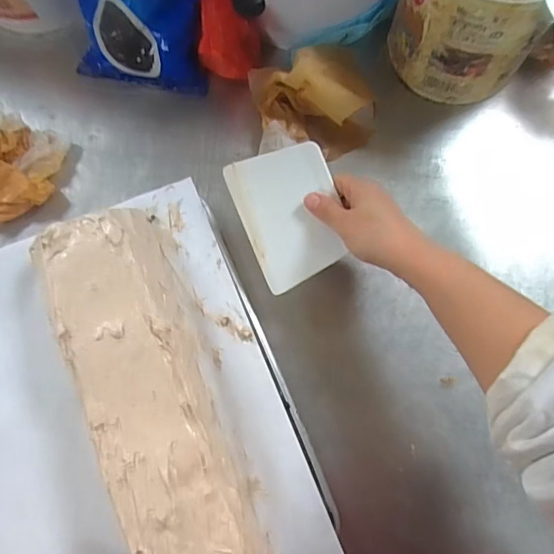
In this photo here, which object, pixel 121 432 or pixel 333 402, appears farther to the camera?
pixel 333 402

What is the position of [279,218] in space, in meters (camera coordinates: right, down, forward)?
(0.002, -0.054, 0.451)

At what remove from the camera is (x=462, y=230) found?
0.50 metres

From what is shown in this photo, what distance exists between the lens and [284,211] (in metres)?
0.45

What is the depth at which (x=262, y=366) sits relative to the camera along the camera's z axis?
1.512ft

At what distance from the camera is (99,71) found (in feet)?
1.74

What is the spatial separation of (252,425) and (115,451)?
0.13 meters

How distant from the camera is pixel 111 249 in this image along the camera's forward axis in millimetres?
404

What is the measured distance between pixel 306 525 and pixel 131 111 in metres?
0.46

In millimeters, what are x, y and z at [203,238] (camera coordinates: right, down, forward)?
(-73, -38, 479)

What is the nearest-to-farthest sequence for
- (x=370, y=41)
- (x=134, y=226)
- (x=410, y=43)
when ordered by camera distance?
(x=134, y=226), (x=410, y=43), (x=370, y=41)

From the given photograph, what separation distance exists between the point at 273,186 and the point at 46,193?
0.24m

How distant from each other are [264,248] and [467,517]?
0.32 metres

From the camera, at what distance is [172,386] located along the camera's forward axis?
1.277 feet

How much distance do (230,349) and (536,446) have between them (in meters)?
0.27

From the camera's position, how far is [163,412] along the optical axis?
38.4cm

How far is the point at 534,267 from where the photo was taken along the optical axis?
0.49 meters

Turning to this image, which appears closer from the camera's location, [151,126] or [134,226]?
[134,226]

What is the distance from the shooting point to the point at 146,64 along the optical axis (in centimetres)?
50.7

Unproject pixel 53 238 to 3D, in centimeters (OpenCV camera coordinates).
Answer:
(-18.7, -3.2, 40.5)

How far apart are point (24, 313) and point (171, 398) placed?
0.19 m

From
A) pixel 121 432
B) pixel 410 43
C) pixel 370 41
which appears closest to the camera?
pixel 121 432
